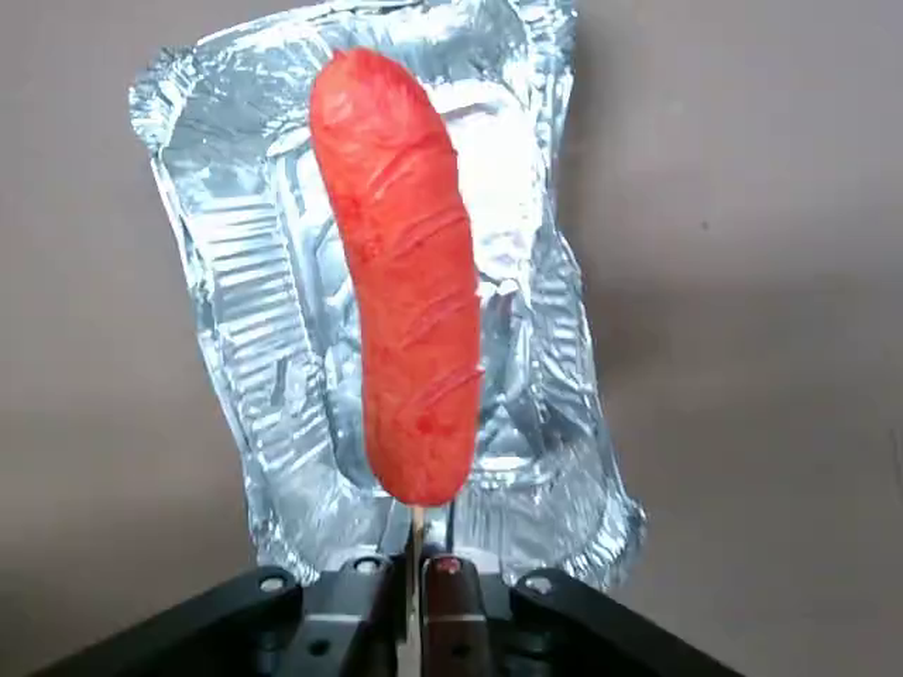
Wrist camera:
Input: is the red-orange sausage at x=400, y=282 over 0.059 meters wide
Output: no
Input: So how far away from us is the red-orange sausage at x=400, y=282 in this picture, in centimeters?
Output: It's roughly 10.5 centimeters from the lens.
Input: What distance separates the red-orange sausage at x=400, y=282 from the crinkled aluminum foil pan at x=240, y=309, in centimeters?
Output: I'd say 14.0 centimeters.
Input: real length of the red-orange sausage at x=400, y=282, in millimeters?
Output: Best guess, 93 millimeters.
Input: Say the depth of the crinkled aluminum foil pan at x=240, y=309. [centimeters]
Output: 22.3 centimeters from the camera.
